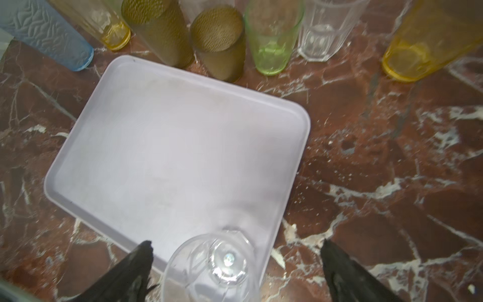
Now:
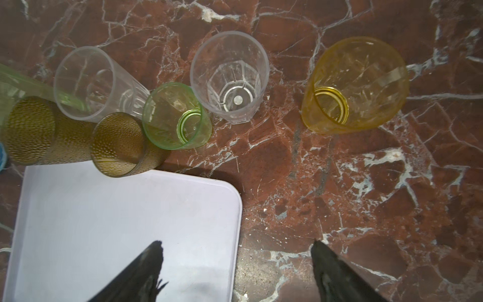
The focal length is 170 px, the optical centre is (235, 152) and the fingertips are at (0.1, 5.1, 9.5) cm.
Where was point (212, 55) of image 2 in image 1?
out of view
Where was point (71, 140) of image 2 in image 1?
[170, 27]
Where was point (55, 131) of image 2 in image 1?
[163, 12]
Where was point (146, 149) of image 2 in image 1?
[236, 44]
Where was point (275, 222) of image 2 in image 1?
[340, 156]
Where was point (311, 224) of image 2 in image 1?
[382, 165]
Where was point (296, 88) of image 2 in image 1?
[379, 39]
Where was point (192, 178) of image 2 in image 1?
[262, 96]
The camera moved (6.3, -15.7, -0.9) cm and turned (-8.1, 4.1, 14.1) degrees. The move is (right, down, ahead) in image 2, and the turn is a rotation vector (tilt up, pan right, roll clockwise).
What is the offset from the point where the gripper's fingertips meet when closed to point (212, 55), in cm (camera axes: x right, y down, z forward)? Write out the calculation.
Same point in image 1: out of view, so can't triangulate
Depth by eye ≈ 20.0 cm
Right of the camera ≈ -2.7 cm
Down from the camera ≈ -10.6 cm
Offset = (right, down, depth) − fingertips = (-2.7, -10.6, 20.0) − (0.1, 5.1, 9.5) = (-2.8, -15.7, 10.5) cm
Between the fingers? no
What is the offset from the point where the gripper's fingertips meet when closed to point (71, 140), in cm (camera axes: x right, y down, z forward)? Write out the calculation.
Same point in image 1: (170, 27)
Lens distortion: small
Corrected for the turn = (170, 27) rotated by (8.1, -4.1, -14.1) degrees = (110, 5)
Parallax in y = 5 − 140 = -135 px
Pixels from centre = 5 − 152 = -147 px
Depth = (focal length × move down − pixels from centre × move ahead) ÷ parallax = (170 × (-15.7) − (-147) × (-0.9)) ÷ (-135) = (-2669 − 132.3) ÷ (-135) = -2801.3 ÷ (-135) = 20.8 cm
Right of the camera ≈ -20.1 cm
Down from the camera ≈ -1.3 cm
Offset = (right, down, depth) − fingertips = (-20.1, -1.3, 20.8) − (0.1, 5.1, 9.5) = (-20.2, -6.4, 11.3) cm
Between the fingers? no
